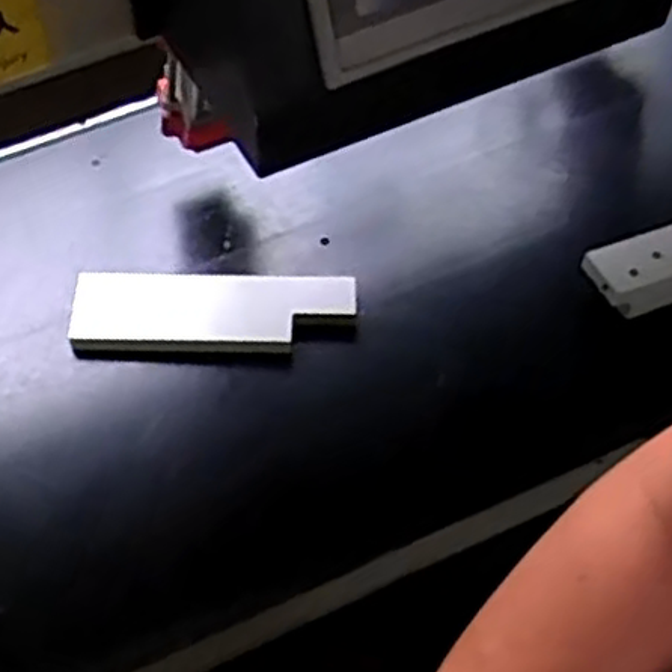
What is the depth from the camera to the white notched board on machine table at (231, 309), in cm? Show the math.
Opposite edges: (70, 311), (357, 314)
Physical span parallel to the image plane ≈ 24.5 cm
Span in pixels = √((357 - 70)² + (314 - 311)²) = 287 px
Focal length ≈ 980 px
Depth = focal length · physical span / span in pixels = 980 · 24.5 / 287 = 83.7 cm
